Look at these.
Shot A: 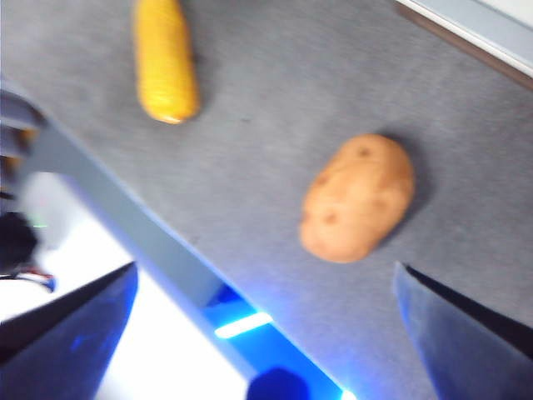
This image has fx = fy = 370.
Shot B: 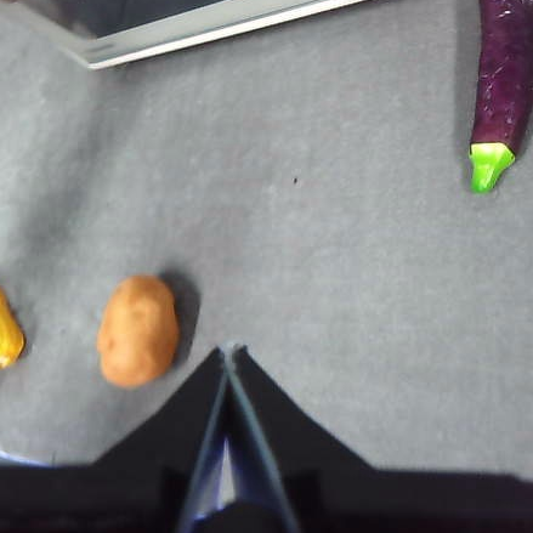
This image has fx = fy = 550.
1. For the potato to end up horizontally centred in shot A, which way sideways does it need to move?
Left.
